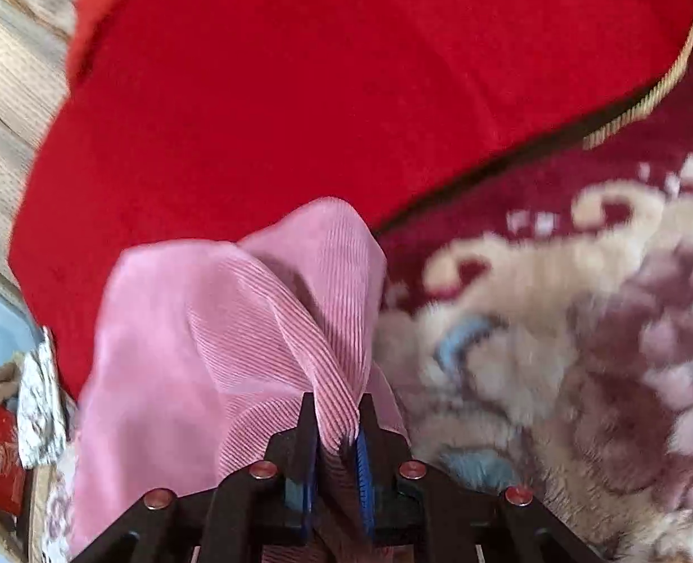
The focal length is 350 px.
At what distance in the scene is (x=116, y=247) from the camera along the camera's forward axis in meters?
0.442

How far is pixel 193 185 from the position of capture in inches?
14.38

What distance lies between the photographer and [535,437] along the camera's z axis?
114mm

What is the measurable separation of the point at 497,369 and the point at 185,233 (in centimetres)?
37.4

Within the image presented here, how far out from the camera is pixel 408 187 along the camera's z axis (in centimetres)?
27.6

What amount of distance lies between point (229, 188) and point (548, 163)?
30.7 cm

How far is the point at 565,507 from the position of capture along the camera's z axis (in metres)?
0.087

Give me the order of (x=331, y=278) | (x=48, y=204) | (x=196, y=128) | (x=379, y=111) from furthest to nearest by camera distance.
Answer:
1. (x=48, y=204)
2. (x=196, y=128)
3. (x=379, y=111)
4. (x=331, y=278)

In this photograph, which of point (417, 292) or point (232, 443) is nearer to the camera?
point (232, 443)

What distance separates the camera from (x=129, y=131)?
379mm

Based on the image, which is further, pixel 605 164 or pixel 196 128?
pixel 196 128

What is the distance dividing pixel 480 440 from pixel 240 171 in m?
0.324

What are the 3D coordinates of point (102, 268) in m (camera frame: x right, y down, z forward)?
(-0.406, -0.030, 0.468)

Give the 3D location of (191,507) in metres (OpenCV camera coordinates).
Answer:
(-0.036, 0.052, 0.061)

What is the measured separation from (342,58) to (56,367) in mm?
911

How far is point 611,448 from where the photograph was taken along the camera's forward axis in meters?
0.089

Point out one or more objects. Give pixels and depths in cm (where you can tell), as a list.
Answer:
- floral blanket [636,354]
- garment [237,343]: 12.8 cm
- red cover [327,62]: 27.2 cm

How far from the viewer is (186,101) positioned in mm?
339
